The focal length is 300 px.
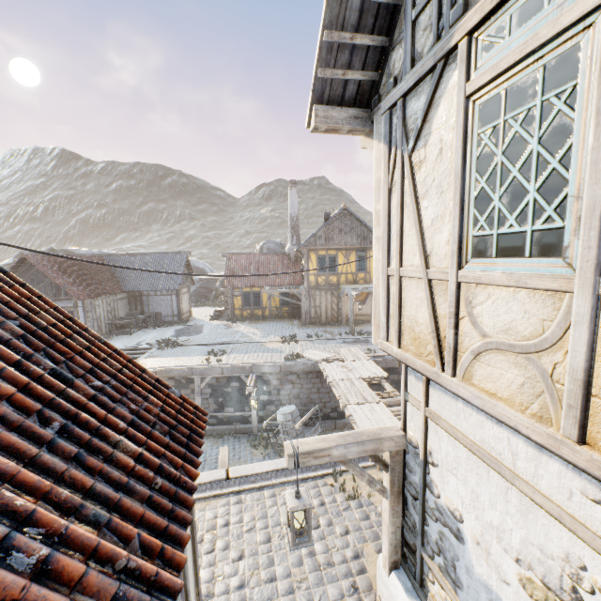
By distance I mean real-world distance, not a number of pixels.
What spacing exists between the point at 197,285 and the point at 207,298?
2.03 meters

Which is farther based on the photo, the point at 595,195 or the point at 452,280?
the point at 452,280

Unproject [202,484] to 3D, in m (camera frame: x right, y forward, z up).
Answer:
(-2.28, 6.97, -4.26)

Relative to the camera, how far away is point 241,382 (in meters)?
15.1

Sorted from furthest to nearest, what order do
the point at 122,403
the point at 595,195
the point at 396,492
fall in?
1. the point at 396,492
2. the point at 122,403
3. the point at 595,195

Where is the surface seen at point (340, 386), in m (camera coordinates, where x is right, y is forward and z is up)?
(1.54, 11.61, -3.32)

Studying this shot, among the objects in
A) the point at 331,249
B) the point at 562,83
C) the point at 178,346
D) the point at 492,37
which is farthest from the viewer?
the point at 331,249

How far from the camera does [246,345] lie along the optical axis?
731 inches

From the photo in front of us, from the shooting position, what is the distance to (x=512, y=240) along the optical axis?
2.07 m

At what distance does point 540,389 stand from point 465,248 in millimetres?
1157

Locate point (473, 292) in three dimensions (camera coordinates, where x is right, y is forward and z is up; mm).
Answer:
(1396, 2422, 64)

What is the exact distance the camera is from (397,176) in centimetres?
333

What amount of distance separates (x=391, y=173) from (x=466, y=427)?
2.80m

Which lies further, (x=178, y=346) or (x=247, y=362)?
(x=178, y=346)

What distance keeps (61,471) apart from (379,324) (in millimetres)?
3463

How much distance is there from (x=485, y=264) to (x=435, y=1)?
2523 mm

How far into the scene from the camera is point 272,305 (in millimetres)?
26344

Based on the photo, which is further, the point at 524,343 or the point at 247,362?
the point at 247,362

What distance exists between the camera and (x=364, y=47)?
3568 mm

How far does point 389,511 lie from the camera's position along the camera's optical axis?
3932 mm

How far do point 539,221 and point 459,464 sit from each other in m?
2.38

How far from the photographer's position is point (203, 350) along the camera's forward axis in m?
17.8

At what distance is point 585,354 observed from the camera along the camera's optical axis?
1.64 metres
